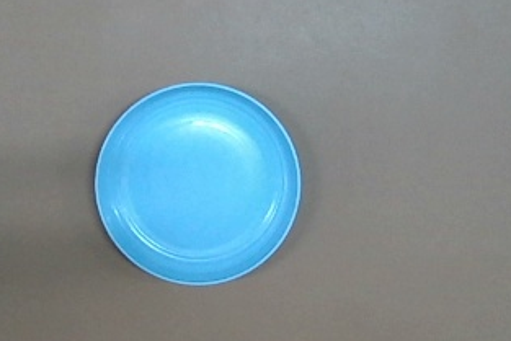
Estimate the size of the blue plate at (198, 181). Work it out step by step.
Physical span ≈ 19.6 cm
Opposite edges: (95, 184), (299, 184)
Apparent span = 299 − 95 = 204 px
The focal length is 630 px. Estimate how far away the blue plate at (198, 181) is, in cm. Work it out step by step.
Distance from the camera = focal length × physical span / apparent span = 630 × 19.6 / 204 = 60.5 cm
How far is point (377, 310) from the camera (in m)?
0.651
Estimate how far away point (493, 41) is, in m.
0.623
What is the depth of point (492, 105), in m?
0.630
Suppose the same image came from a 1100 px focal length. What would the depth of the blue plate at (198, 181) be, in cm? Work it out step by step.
Distance from the camera = focal length × physical span / apparent span = 1100 × 19.6 / 204 = 105.7 cm
